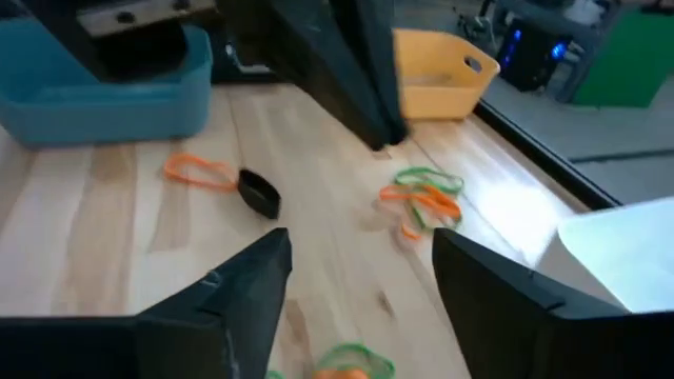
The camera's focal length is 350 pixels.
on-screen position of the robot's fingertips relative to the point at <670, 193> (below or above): below
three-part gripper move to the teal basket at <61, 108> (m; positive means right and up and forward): [-0.26, 0.01, 0.21]
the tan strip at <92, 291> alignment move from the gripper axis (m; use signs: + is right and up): [-0.18, -0.09]
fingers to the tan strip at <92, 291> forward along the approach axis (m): 0.09
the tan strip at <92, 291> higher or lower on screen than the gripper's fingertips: lower
